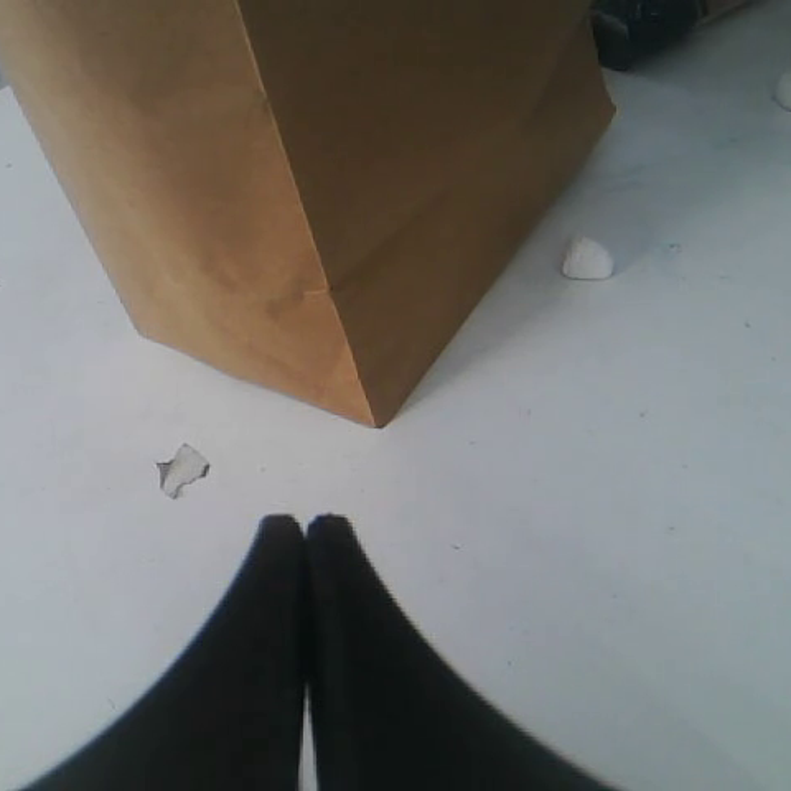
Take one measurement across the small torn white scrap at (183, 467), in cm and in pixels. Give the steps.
True size ≈ 2.1 cm
Edges: (158, 487), (200, 455)
Size in pixels = sqrt((200 - 158)^2 + (487 - 455)^2) = 53 px
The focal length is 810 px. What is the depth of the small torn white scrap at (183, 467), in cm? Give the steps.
Distance = focal length * true size / size in pixels = 810 * 2.1 / 53 = 32.1 cm
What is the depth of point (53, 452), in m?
0.35
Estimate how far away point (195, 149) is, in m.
0.25
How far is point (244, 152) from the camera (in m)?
0.23
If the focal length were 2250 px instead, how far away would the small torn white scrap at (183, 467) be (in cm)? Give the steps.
Distance = focal length * true size / size in pixels = 2250 * 2.1 / 53 = 89.2 cm
